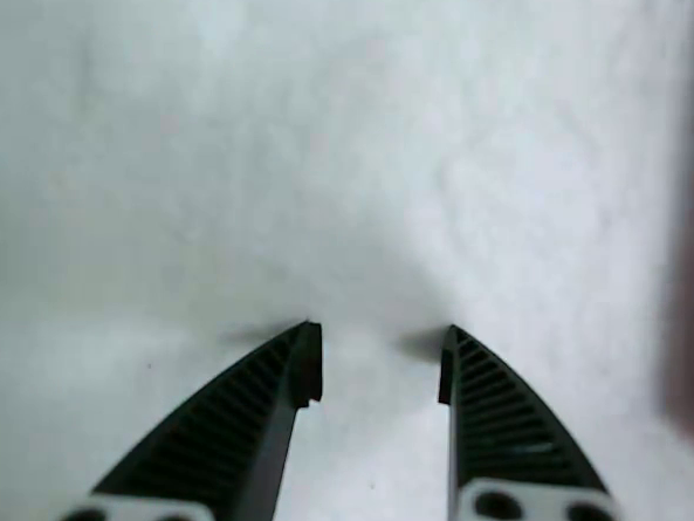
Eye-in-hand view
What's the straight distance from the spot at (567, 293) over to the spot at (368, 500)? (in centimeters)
7.4

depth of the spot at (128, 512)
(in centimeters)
7.2

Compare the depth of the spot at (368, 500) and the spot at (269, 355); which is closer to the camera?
spot at (269, 355)

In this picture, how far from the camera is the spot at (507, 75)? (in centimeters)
11.0

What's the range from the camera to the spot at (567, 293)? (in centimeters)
12.3

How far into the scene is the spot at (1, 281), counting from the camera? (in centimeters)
12.4

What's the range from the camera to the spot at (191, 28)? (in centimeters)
10.8

